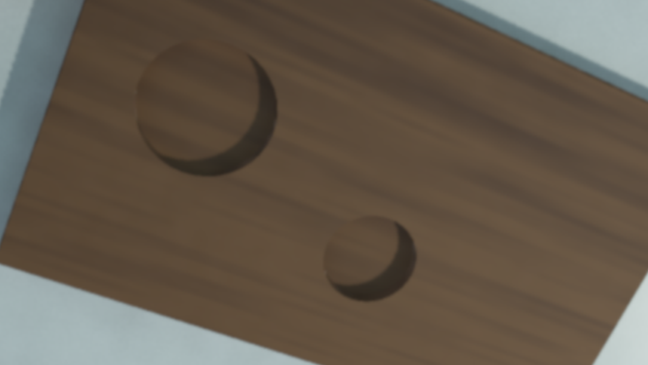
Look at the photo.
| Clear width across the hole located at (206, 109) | 38 mm |
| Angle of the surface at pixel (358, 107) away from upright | 90° |
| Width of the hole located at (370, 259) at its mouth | 28 mm |
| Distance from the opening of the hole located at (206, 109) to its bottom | 5 mm |
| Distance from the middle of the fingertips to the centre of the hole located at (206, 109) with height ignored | 33 mm |
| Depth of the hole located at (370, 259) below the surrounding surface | 5 mm |
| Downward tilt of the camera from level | 69° |
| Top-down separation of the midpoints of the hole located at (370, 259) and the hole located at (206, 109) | 64 mm |
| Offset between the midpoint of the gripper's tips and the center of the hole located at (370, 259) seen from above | 32 mm |
